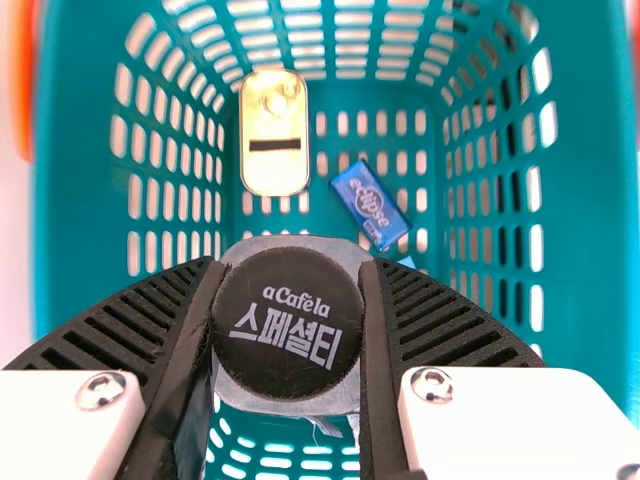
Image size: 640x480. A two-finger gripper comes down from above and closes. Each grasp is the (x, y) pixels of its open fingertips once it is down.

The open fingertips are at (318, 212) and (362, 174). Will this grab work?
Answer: No

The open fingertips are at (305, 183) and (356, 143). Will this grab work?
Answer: No

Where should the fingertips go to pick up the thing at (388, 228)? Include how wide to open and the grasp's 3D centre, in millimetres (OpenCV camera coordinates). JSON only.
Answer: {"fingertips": [[341, 225], [396, 186]], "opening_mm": 61, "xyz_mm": [45, -25, 356]}

